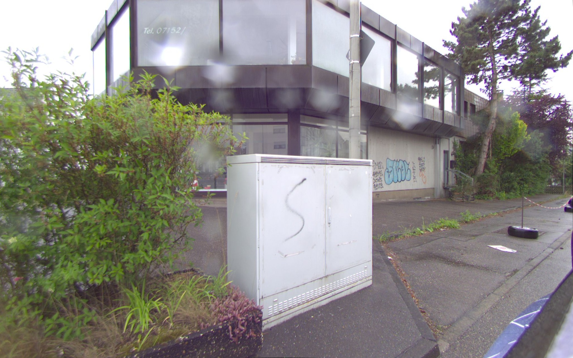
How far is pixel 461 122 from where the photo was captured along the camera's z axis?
16.7 meters

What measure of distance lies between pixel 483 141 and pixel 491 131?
1.87 metres

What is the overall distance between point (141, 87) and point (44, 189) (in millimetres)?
861

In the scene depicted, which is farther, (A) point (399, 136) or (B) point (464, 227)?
(A) point (399, 136)

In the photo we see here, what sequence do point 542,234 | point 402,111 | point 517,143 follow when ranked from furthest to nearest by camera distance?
1. point 517,143
2. point 402,111
3. point 542,234

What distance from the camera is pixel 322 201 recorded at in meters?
3.08

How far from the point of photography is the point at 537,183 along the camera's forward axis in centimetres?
2537

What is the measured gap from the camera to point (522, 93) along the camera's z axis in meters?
25.6

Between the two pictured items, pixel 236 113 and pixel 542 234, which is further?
pixel 236 113

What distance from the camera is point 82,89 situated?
222cm

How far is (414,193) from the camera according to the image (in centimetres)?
1618

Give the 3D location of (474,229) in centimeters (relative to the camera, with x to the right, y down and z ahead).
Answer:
(521, 141, 803)

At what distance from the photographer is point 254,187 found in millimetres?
2609

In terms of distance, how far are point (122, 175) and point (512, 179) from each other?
85.7 ft

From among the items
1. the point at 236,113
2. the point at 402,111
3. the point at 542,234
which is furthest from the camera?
the point at 402,111

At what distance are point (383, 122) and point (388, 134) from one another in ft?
6.52

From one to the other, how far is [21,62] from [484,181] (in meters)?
21.1

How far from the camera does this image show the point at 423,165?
16.8 metres

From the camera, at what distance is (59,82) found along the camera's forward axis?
1887 mm

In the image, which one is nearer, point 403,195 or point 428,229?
point 428,229

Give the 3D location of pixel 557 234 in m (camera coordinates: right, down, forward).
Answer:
(7.09, 1.46, 7.64)

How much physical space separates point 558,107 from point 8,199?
107 ft

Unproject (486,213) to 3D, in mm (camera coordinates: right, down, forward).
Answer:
(7500, 1346, 10877)
